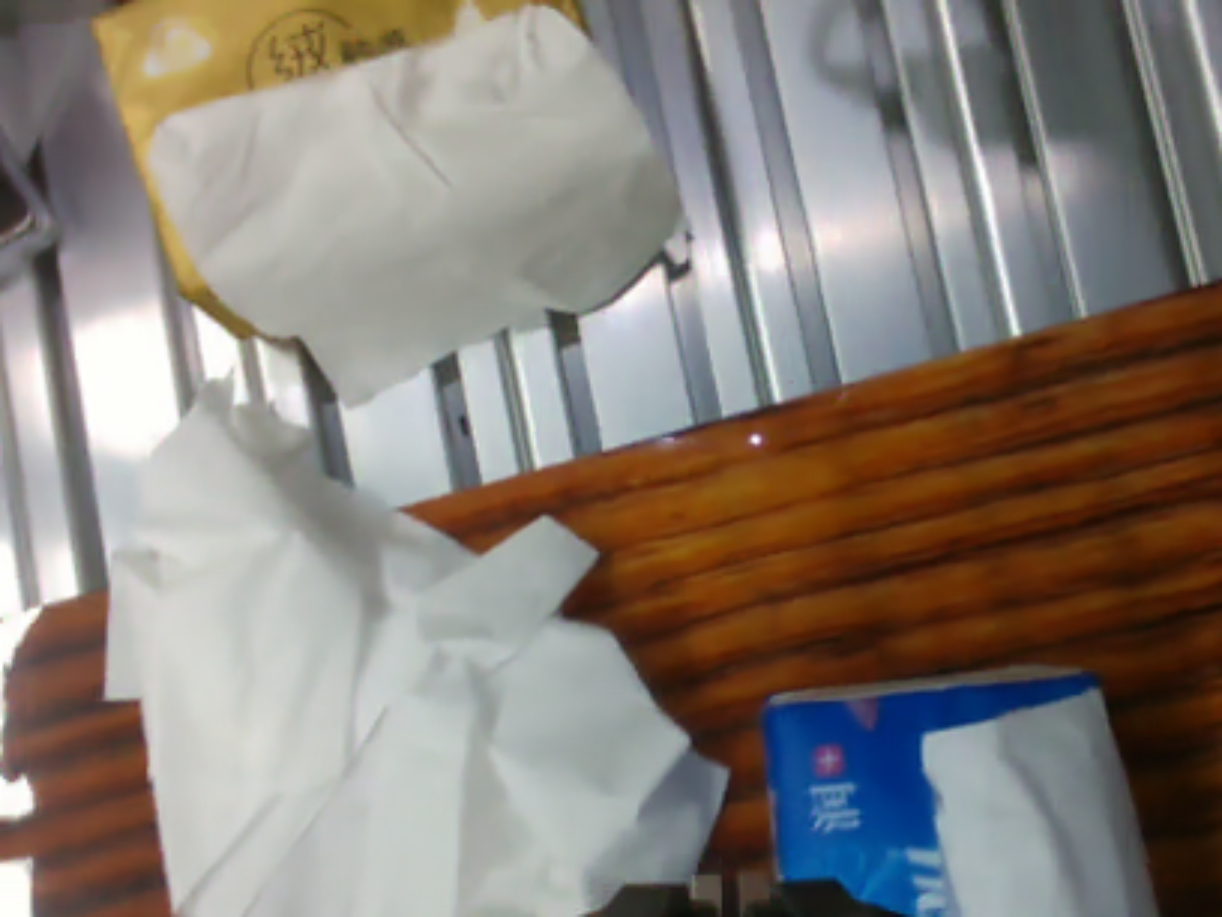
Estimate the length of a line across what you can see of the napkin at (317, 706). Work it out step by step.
Actual size ≈ 19.6 cm
Endpoints: (109, 618), (694, 865)
Size in the image = sqrt((694 - 109)^2 + (865 - 618)^2) = 635 px
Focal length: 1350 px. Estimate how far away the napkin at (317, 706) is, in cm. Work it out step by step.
Distance = focal length * actual size / size in the image = 1350 * 19.6 / 635 = 41.7 cm
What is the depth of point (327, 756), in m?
0.408
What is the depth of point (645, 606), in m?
0.425
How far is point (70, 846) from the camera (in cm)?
41.7
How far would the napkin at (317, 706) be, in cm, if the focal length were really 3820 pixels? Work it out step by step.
Distance = focal length * actual size / size in the image = 3820 * 19.6 / 635 = 117.9 cm
